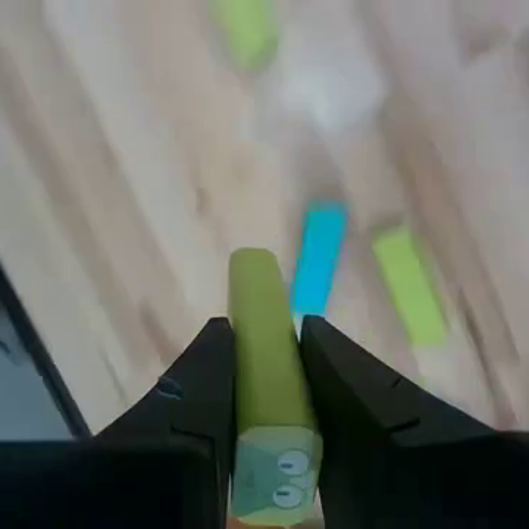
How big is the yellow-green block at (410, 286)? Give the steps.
True size ≈ 7.7 cm
Edge pixels: (388, 231), (434, 344)
Apparent size = √((434 - 388)² + (344 - 231)²) = 122 px
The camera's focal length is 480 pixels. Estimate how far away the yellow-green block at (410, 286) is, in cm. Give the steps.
Depth = focal length · true size / apparent size = 480 · 7.7 / 122 = 30.3 cm
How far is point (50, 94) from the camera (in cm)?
34.0
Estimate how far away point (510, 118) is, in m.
0.27
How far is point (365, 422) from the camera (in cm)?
6.7
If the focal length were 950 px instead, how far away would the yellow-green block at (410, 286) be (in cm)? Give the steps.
Depth = focal length · true size / apparent size = 950 · 7.7 / 122 = 60.0 cm
